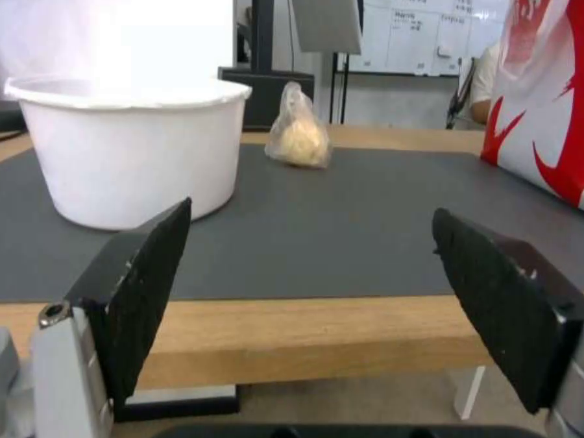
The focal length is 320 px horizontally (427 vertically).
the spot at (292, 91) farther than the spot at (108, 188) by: 228 mm
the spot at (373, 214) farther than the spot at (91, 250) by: 104 mm
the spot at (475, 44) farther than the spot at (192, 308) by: 3026 mm
